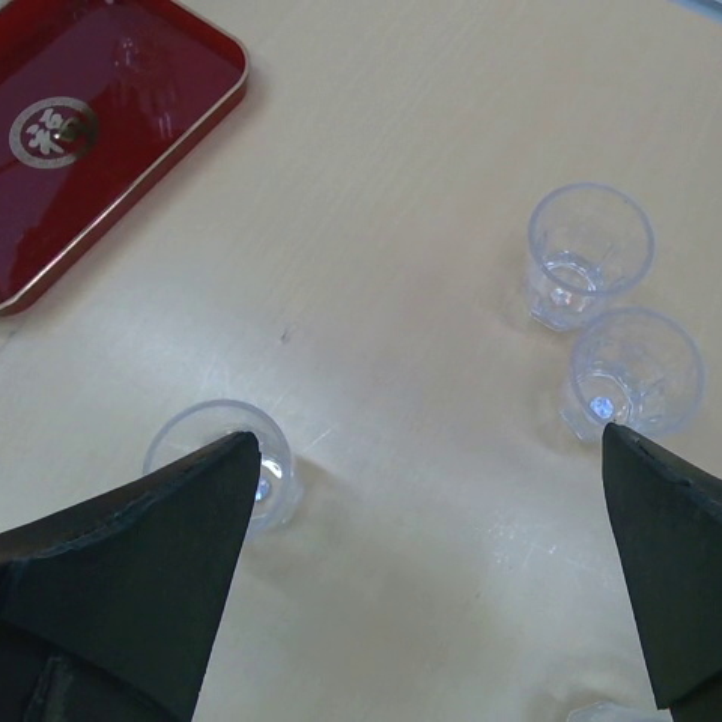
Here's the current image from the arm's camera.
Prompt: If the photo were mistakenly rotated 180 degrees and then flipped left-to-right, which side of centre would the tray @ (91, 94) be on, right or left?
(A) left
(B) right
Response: A

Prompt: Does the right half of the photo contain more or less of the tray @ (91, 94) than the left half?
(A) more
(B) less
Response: B

